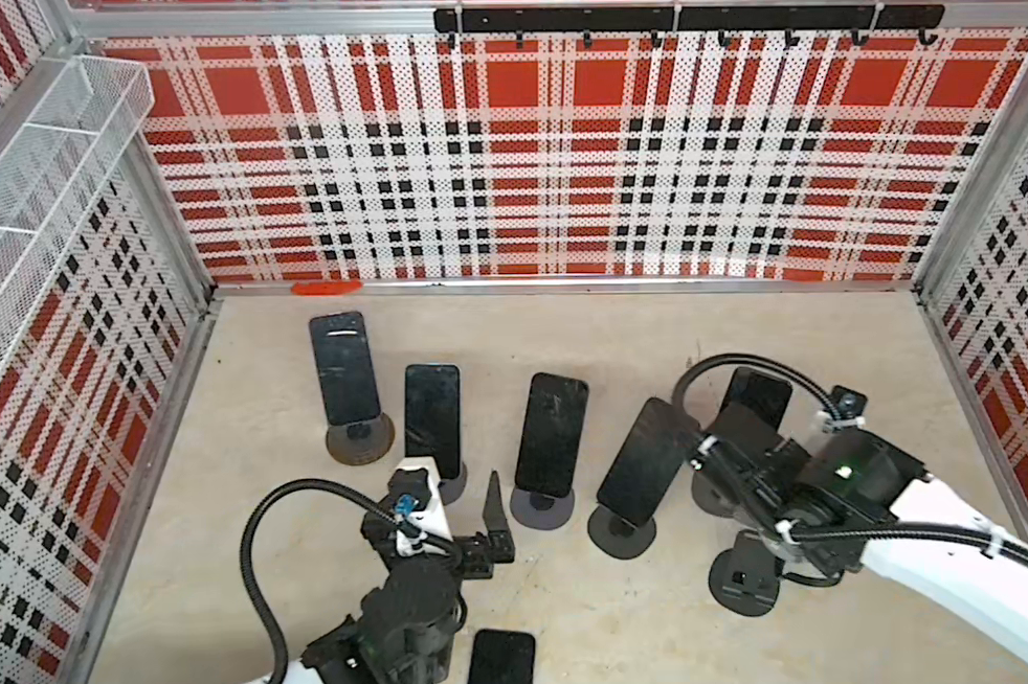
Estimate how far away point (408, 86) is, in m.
1.012
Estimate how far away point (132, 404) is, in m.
1.083
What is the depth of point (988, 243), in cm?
111.9
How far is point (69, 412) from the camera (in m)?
0.935
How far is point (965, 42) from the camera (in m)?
0.960
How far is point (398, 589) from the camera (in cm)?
59.7
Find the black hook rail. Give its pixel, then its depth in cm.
(653, 19), 89.6 cm
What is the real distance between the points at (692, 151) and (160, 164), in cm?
75.8
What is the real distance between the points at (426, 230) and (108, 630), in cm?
69.3
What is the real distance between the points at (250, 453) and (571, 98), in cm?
65.0
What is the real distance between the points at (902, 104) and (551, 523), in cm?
73.0
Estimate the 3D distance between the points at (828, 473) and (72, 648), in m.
0.894
